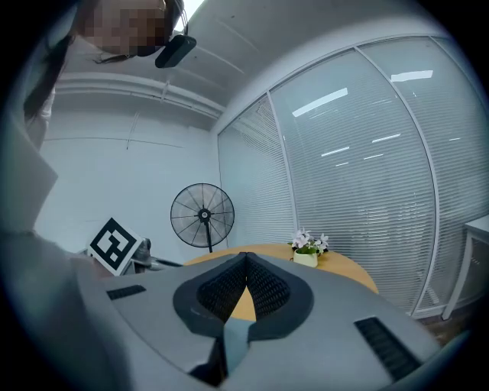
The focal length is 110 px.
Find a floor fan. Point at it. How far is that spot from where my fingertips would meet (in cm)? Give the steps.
Where the fingertips would meet: at (240, 249), depth ≈ 10.7 cm
Floor fan: at (202, 211), depth ≈ 134.8 cm
Forward = object depth − fingertip depth = 134.8 − 10.7 = 124.1 cm
Right of the fingertips ≈ -53.6 cm
Down from the fingertips ≈ 14.4 cm
Straight-line distance = √(forward² + right² + down²) = √(124.1² + (-53.6)² + 14.4²) = 135.9 cm
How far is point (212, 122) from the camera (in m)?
1.99
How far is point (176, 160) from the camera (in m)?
1.52
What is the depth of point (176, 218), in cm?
117.0
